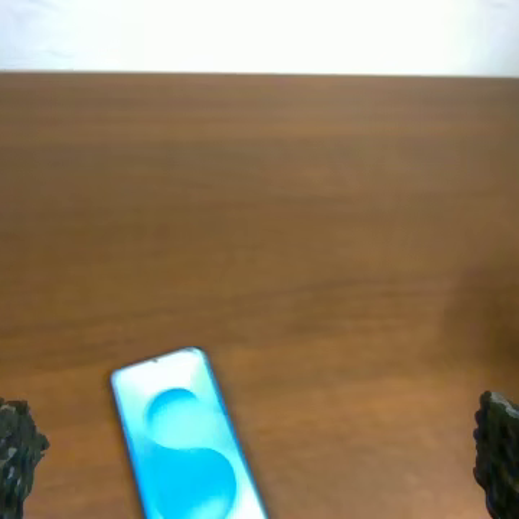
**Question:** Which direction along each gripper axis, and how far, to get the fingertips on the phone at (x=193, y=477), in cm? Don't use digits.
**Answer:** left five centimetres / down twenty centimetres / forward fifteen centimetres

